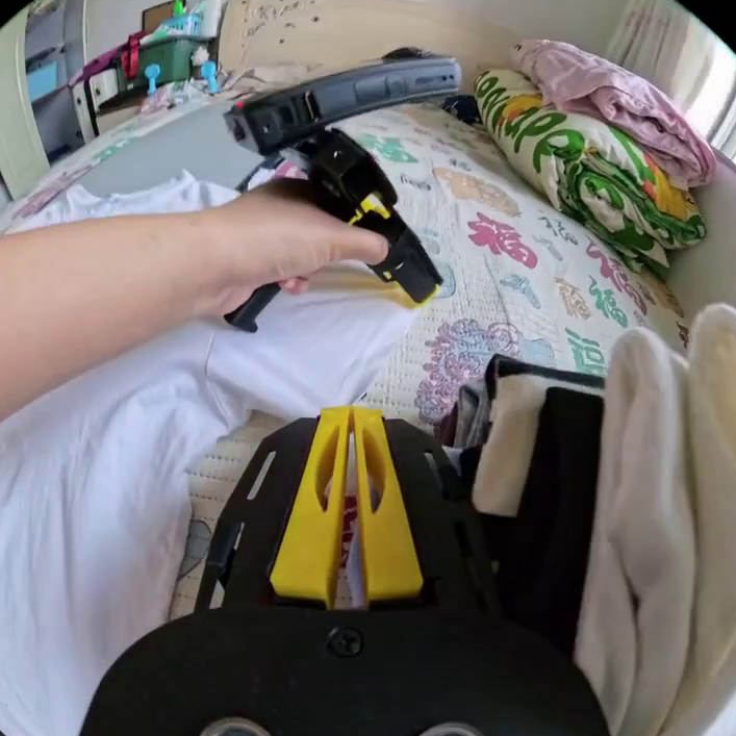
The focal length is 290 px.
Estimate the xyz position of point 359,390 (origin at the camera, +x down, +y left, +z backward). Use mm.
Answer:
(30, 11, -389)

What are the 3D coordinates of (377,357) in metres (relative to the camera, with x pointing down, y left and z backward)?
(-0.015, -0.013, -0.422)

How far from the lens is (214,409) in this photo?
32.9 cm

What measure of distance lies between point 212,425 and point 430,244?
1.804ft

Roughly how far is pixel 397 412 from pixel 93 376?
1.413 ft

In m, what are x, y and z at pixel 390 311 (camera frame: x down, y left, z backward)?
(-0.090, -0.036, -0.465)

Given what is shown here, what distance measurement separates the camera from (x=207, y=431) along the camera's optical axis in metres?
0.32

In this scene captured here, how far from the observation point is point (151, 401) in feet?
1.01

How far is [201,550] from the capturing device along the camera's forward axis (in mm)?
244

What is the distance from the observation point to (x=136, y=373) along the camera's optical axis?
1.024 ft

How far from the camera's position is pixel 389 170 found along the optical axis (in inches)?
31.20

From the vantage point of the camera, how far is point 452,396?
1.376ft

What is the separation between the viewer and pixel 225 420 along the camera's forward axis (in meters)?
0.33

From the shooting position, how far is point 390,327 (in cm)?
45.3
